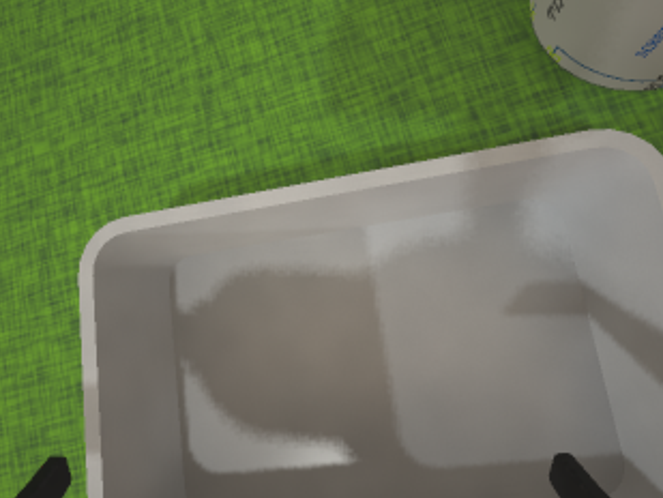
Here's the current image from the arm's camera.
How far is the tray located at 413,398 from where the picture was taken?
Looks like 13.7 cm.
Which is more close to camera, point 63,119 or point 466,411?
Point 466,411 is nearer the lens.
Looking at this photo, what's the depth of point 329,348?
About 14.2 cm.
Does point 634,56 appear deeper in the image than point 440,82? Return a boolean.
False
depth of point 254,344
It's roughly 14.4 cm from the lens.
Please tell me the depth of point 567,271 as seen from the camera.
Approximately 13.9 cm.
